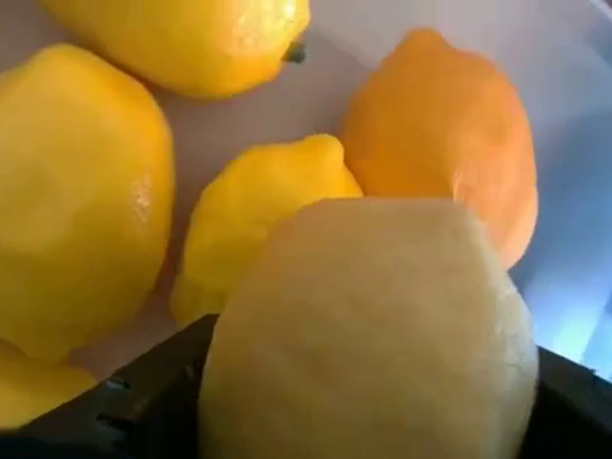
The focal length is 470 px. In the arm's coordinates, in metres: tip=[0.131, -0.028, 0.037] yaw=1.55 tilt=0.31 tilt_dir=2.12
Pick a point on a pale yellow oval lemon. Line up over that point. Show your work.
Pale yellow oval lemon: at (369, 359)
Spot straight below the gripper: (347, 338)
Error right in the picture ~ -0.011 m (as if seen from straight overhead; perspective puts the point's pixel right of the landing spot)
Error up in the picture ~ 0.013 m (as if seen from straight overhead; perspective puts the point's pixel below the landing spot)
Picture right, in the arm's axes = (cos(yaw), sin(yaw)) = (cos(1.55), sin(1.55)) = (0.021, 1.000)
Picture up, in the arm's axes = (-sin(yaw), cos(yaw)) = (-1.000, 0.021)
Move = error right * picture right + error up * picture up = -0.011 * (0.021, 1.000) + 0.013 * (-1.000, 0.021) = (-0.013, -0.011) m
New position = tip + move = (0.131, -0.028) + (-0.013, -0.011) = (0.118, -0.039) m
Distance to move = sqrt((-0.013)**2 + (-0.011)**2) = 0.017 m
Lined up before moving (within 0.02 m)? 0.017 < 0.02, so yes
